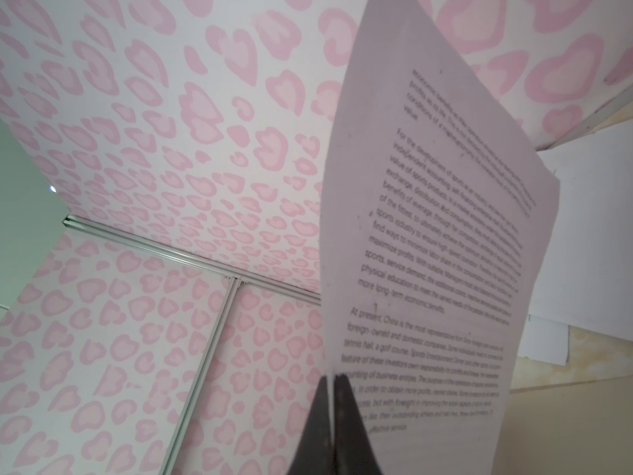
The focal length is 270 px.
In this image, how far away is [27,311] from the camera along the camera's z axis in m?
0.805

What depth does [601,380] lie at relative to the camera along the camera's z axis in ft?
0.734

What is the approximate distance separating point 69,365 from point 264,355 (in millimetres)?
533

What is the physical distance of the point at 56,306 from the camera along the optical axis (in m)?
0.826

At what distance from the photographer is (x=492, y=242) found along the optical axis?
14.6 cm

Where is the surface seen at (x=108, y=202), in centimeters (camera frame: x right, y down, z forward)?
(-60.0, -9.5, 80.8)

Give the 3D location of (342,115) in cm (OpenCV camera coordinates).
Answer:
(0.9, -4.0, 9.2)

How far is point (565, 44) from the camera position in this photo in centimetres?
26.7

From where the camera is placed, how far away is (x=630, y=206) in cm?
23.9

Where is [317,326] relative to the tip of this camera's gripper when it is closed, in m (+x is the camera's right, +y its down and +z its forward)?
(0.004, 0.270, 0.926)

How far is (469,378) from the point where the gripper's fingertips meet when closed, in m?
0.093

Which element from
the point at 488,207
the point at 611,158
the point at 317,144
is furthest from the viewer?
the point at 317,144

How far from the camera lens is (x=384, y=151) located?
0.103 metres

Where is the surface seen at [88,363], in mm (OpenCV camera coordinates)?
(-647, 337, 795)

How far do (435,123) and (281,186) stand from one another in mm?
484

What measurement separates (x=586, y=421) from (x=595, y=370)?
4.4 centimetres

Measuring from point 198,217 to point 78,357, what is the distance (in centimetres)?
50.9

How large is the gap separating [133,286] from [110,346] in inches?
6.75

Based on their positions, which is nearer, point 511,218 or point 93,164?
point 511,218

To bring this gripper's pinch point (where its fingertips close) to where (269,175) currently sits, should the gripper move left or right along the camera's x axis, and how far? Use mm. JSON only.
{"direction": "left", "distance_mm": 102}

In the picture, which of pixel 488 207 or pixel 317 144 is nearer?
pixel 488 207

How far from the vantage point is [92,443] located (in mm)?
731

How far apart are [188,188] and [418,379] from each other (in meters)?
0.681

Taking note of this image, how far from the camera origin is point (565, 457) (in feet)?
0.760

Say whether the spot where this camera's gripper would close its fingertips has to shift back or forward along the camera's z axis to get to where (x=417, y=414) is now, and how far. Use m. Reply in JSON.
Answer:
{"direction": "forward", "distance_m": 0.022}

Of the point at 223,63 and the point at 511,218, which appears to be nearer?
the point at 511,218

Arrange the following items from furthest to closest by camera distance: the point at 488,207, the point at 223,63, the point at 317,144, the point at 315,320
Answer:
the point at 315,320
the point at 317,144
the point at 223,63
the point at 488,207
